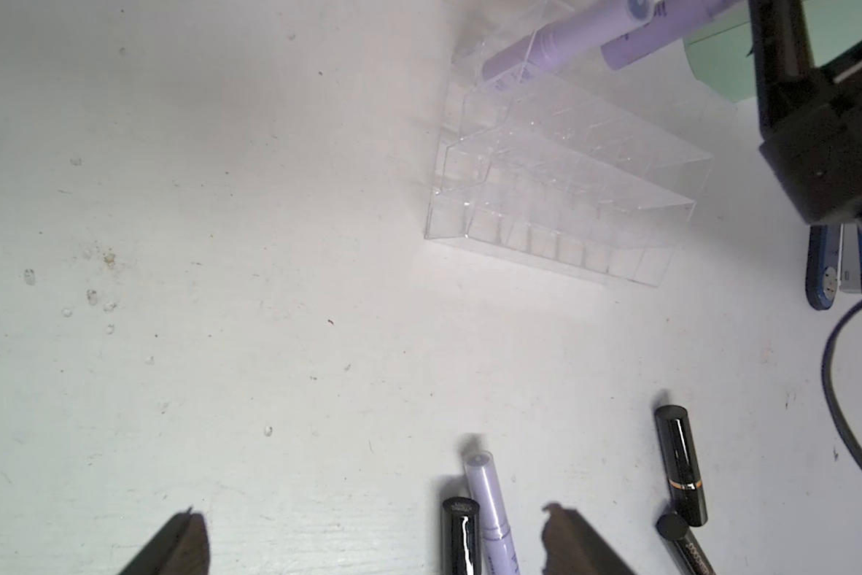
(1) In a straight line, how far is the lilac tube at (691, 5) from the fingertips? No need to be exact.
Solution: Roughly 211 millimeters.
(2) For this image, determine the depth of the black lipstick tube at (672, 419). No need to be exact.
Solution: Looks like 337 millimeters.
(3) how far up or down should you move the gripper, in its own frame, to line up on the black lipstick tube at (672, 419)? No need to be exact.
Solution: The gripper should go 158 millimeters down.
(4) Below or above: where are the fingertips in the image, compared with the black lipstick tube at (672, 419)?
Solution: In the image, the fingertips are below the black lipstick tube at (672, 419).
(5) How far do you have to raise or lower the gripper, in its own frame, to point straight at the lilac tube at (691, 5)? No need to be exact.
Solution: Move the gripper 83 millimeters up.
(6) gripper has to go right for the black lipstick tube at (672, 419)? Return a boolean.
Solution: True
